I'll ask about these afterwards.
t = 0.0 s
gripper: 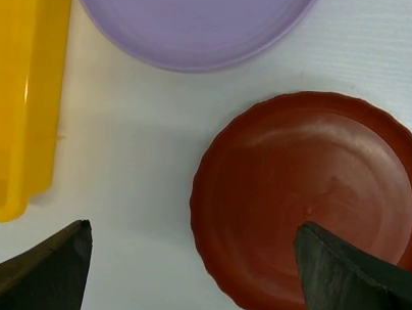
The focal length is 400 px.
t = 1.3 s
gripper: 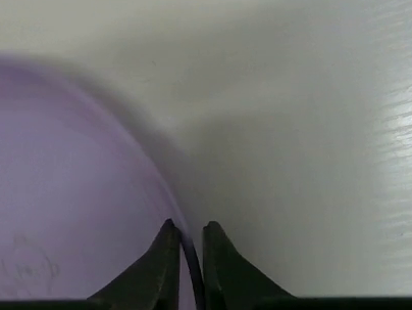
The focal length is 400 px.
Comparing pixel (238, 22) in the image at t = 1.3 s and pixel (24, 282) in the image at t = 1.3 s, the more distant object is pixel (24, 282) in the image at t = 1.3 s.
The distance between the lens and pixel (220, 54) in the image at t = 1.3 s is 15 cm.
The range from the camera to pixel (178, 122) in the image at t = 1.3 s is 16 cm.
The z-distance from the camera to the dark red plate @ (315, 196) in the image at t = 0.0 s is 30 cm.
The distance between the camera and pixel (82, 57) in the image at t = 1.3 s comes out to 17 cm.
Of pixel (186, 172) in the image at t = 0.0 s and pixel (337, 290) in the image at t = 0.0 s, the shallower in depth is pixel (337, 290) in the image at t = 0.0 s.
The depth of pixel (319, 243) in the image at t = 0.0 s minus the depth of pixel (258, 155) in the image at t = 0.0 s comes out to -19 cm.
